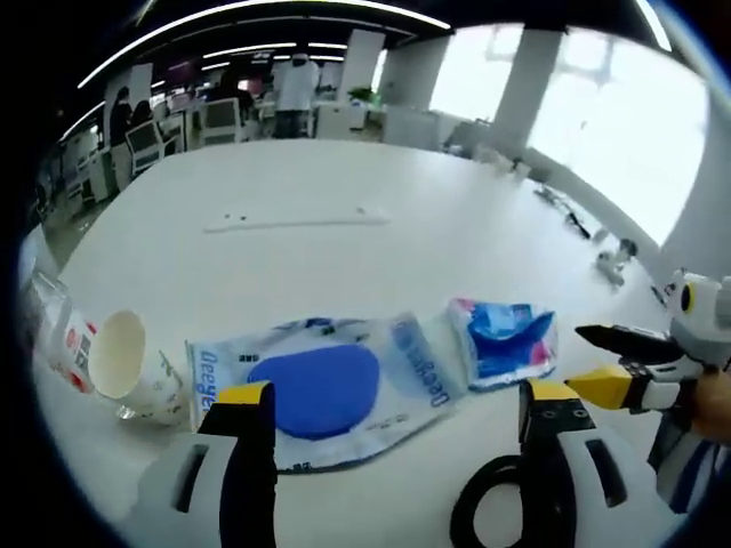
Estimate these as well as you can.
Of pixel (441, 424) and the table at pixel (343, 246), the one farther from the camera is the table at pixel (343, 246).
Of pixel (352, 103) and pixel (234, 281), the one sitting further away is pixel (352, 103).
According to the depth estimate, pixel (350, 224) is 36 centimeters from the camera.
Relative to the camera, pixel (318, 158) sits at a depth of 58 centimeters.
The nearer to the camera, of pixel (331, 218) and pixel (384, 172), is pixel (331, 218).
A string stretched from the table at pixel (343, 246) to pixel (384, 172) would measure 34 centimeters.
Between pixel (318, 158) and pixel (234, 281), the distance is 48 centimeters.
